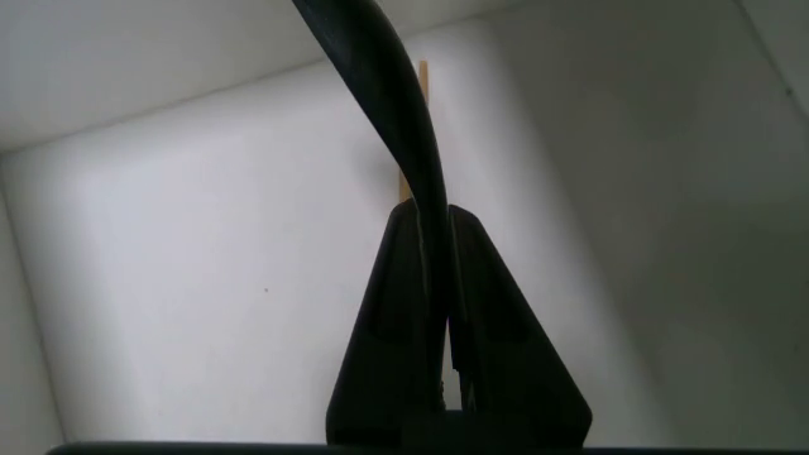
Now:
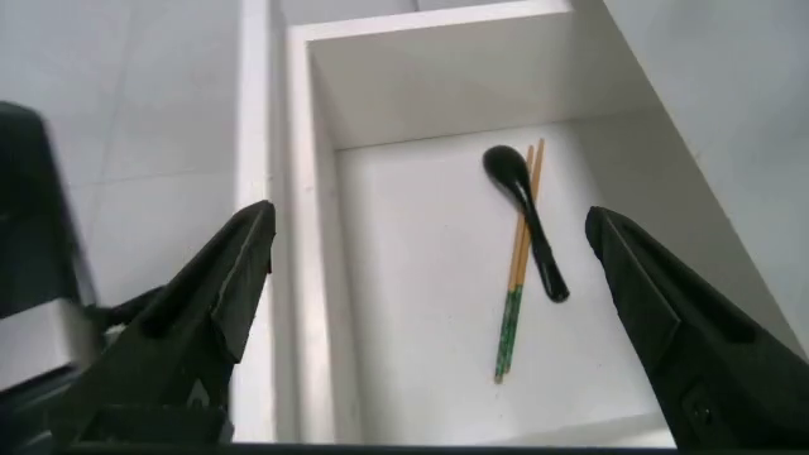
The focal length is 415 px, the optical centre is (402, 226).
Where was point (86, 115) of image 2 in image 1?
out of view
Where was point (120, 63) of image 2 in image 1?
out of view
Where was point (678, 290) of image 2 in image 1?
on the gripper
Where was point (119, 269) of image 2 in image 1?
out of view
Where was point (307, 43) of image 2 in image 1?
out of view
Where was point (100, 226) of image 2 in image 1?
out of view
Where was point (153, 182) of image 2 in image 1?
out of view
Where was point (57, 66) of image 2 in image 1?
out of view
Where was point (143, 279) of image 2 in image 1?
out of view
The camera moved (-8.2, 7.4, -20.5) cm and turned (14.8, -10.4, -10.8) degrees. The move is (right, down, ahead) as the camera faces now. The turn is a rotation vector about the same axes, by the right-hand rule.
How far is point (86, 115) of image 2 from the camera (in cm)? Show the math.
Match in image 1: out of view, so can't triangulate
Depth by eye ≈ 99.4 cm
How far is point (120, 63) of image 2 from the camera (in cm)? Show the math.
Match in image 1: out of view, so can't triangulate
Depth by eye ≈ 106.5 cm
